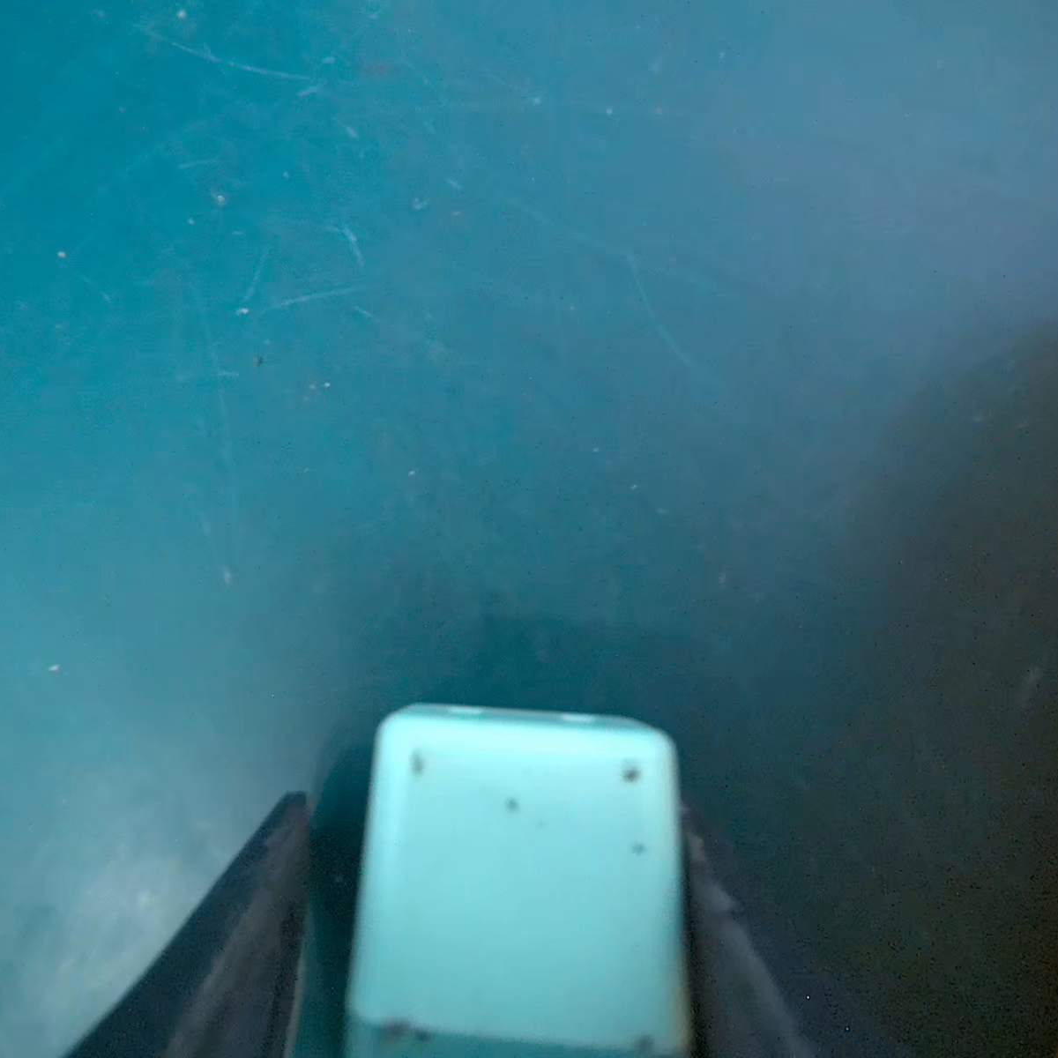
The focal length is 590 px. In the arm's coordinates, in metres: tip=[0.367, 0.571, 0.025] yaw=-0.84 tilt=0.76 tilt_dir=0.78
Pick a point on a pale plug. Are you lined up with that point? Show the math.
Pale plug: pixel (520, 880)
Where the gripper would land if it went straight down: (494, 847)
Gap right in the image: about 0.003 m
Gap up in the image: about 0.001 m
Image right, in the arm's axes = (cos(yaw), sin(yaw)) = (cos(-0.84), sin(-0.84)) = (0.667, -0.745)
Image up, in the arm's axes = (-sin(yaw), cos(yaw)) = (0.745, 0.667)
Move = gap right * image right + gap up * image up = 0.003 * (0.667, -0.745) + 0.001 * (0.745, 0.667) = (0.003, -0.002) m
Goal = tip + move = (0.367, 0.571) + (0.003, -0.002) = (0.370, 0.569) m
Distance to move = sqrt(0.003^2 + (-0.002)^2) = 0.004 m
Lined up (within 0.02 m)? 0.004 < 0.02, so yes
